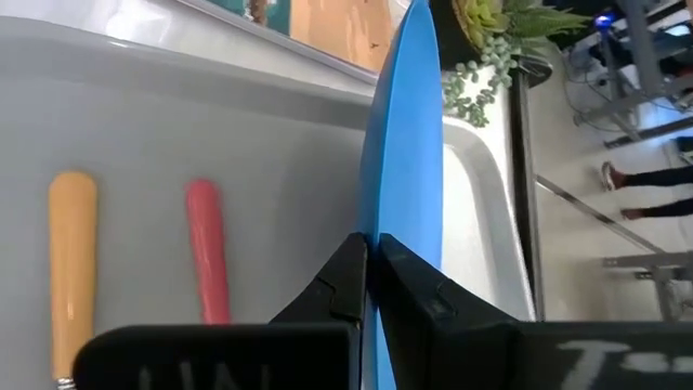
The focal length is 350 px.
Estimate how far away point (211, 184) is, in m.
0.218
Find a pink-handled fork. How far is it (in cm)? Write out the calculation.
Pixel: (207, 260)
Endpoints: (193, 253), (223, 250)
Size in the image = sqrt((223 - 193)^2 + (253 - 250)^2) = 30 px
Real size ≈ 1.7 cm
Depth = focal length * real size / size in the image = 350 * 1.7 / 30 = 19.8 cm
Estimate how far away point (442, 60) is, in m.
0.373
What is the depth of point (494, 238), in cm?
37.4
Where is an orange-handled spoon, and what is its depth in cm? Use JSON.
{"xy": [72, 265], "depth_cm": 16.6}
